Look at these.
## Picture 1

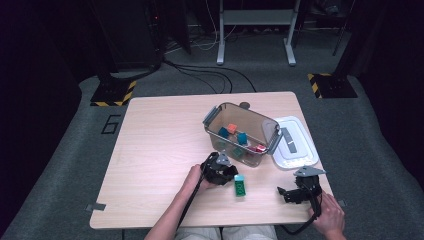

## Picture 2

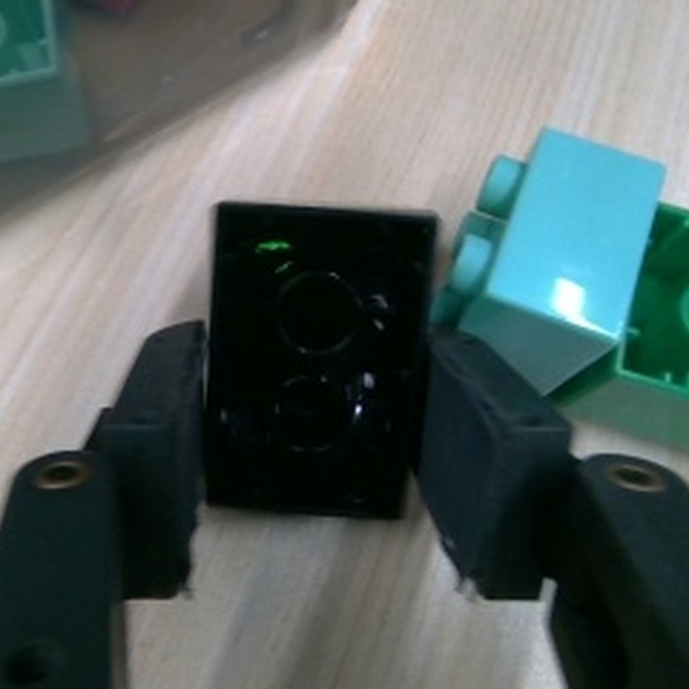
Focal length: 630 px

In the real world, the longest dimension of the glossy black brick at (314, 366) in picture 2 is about 43 mm.
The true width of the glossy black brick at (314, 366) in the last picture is 29 mm.
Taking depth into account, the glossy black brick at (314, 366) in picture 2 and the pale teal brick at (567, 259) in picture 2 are 39 mm apart.
